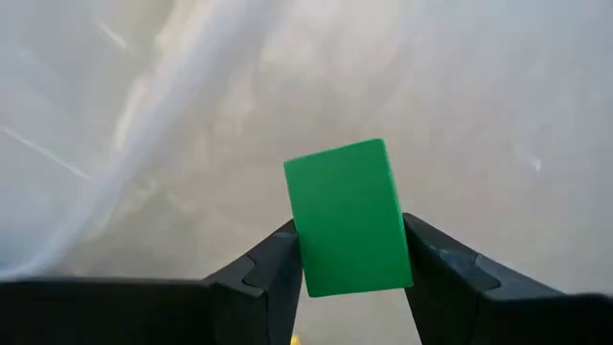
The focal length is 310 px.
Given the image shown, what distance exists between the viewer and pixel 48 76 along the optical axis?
16.5 cm

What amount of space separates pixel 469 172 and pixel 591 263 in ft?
0.466

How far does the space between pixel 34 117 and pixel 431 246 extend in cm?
21.1

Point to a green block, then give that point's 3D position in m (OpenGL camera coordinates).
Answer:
(347, 216), at (0.010, -0.011, -0.084)

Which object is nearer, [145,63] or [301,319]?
[145,63]

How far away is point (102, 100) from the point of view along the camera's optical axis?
17.2cm

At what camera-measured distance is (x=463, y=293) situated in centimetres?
6.2

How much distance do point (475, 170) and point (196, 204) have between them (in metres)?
0.188

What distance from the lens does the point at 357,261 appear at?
8.3 cm

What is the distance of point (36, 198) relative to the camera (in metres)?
0.182

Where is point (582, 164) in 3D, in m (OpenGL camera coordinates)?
(0.197, 0.008, -0.221)

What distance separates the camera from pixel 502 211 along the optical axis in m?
0.224

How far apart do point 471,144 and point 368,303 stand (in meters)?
0.136

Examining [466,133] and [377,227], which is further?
[466,133]

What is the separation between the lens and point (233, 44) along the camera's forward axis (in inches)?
6.80

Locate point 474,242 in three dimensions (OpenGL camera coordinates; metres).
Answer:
(0.122, -0.050, -0.228)

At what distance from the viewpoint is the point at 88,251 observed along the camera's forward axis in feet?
0.641

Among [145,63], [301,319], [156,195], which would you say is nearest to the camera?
[145,63]
